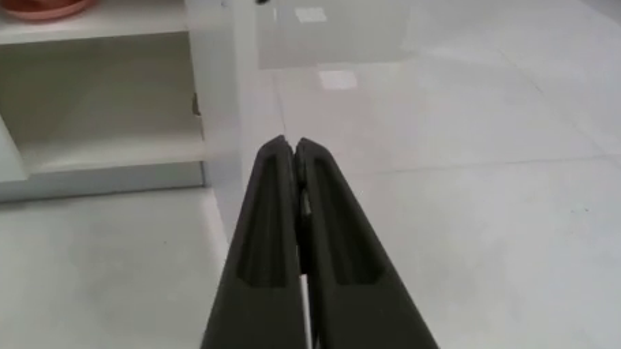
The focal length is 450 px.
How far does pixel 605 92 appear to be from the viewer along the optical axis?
1273 mm

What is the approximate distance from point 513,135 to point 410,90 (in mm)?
280

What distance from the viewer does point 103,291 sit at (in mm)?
783

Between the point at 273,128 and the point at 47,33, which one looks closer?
the point at 47,33

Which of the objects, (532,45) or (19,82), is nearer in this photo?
(19,82)

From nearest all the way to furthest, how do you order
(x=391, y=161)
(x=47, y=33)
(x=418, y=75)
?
(x=47, y=33) < (x=391, y=161) < (x=418, y=75)

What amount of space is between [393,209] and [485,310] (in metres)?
0.252

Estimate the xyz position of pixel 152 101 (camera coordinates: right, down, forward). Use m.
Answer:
(-0.356, -0.164, 0.973)

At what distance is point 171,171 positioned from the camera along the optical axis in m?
0.933

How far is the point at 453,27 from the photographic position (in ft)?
4.893

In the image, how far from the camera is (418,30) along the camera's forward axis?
147.8 cm

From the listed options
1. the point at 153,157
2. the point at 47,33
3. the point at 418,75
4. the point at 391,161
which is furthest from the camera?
the point at 418,75

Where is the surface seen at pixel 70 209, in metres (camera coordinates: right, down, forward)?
(-0.510, 0.075, 0.905)

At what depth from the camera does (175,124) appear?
0.930 metres

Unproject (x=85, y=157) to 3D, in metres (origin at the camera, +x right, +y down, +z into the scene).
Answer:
(-0.452, -0.034, 0.856)

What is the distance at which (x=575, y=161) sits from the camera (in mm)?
1074

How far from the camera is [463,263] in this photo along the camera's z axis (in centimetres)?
86.1

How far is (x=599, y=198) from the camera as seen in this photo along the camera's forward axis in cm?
100.0

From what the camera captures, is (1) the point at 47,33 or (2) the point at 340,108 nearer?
(1) the point at 47,33

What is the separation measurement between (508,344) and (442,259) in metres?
0.172

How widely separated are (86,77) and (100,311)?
0.572m

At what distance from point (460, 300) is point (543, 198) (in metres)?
0.337

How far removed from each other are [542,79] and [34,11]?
49.51 inches
